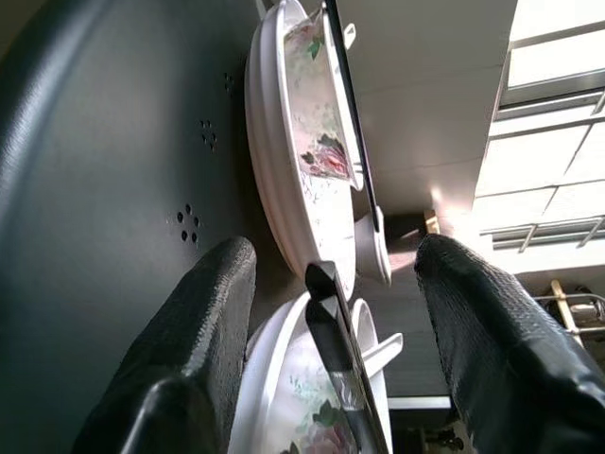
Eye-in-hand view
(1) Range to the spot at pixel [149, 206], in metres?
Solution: 0.150 metres.
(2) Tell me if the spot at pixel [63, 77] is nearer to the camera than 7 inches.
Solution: Yes.
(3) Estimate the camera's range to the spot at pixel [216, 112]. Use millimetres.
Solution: 223 millimetres.
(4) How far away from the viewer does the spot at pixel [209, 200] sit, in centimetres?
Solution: 19.9 centimetres.
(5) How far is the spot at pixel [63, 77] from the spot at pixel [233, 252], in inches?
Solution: 3.0 inches.
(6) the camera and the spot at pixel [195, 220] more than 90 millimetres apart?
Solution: Yes.
